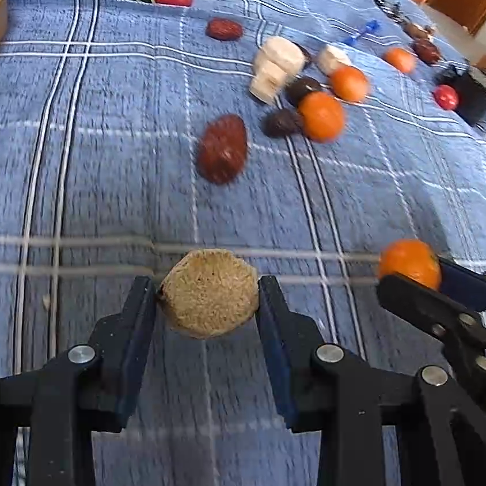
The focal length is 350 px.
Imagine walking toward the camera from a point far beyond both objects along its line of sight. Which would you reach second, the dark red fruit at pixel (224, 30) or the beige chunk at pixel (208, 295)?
the beige chunk
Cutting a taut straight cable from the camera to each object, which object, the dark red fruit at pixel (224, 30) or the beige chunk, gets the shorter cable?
the beige chunk
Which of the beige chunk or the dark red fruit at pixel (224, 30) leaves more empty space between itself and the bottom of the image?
the dark red fruit
